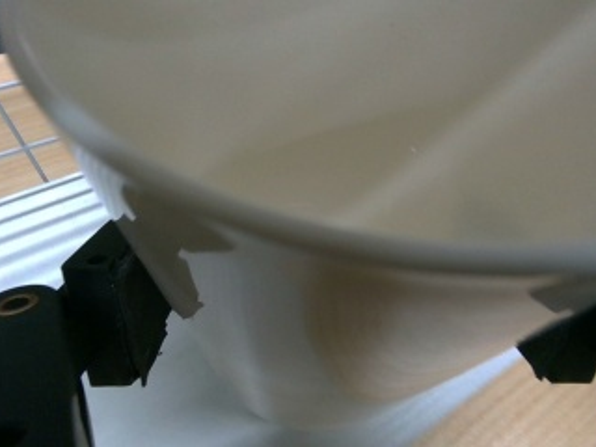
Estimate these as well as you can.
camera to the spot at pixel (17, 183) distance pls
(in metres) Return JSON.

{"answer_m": 0.183}

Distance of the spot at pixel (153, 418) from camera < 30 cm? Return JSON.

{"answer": true}

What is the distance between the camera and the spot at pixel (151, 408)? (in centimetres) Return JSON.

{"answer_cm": 12.4}

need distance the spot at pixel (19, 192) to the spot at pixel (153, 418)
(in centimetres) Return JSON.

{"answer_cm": 11.6}

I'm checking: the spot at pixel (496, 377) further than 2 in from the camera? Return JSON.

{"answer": true}

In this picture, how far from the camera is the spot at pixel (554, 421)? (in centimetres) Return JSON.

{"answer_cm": 13.6}

